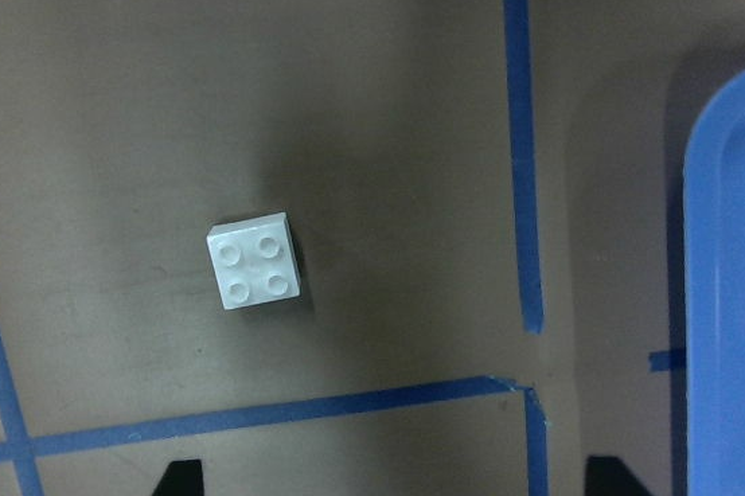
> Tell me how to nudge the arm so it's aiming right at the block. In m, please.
left: 0.052 m / up: 0.043 m
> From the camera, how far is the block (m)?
about 0.249 m
